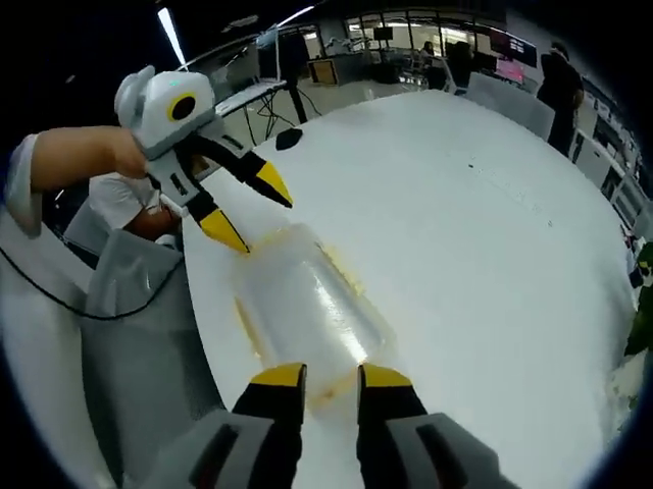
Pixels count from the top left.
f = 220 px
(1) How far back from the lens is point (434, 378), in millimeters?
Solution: 186mm.
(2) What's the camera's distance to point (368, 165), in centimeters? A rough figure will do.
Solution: Around 40cm.
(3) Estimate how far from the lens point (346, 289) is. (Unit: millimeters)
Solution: I'd say 265mm.
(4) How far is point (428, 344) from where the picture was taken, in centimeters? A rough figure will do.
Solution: Close to 21cm.
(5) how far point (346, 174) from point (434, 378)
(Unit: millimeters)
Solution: Approximately 366mm.
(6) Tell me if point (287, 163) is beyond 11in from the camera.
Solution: yes
